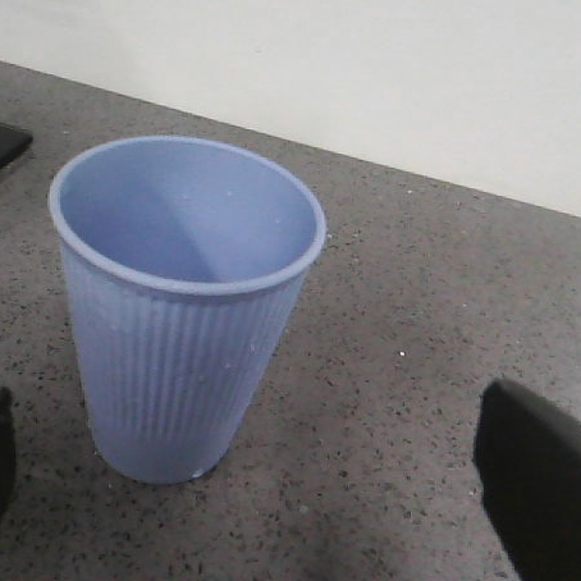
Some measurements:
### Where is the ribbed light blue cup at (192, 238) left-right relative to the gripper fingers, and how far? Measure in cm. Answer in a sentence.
The left/right displacement of the ribbed light blue cup relative to the tool tip is 2.2cm left.

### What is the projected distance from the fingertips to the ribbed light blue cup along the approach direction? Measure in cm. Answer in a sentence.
Depth-wise, along the approach, the ribbed light blue cup lies in front of the fingers by 12.7cm.

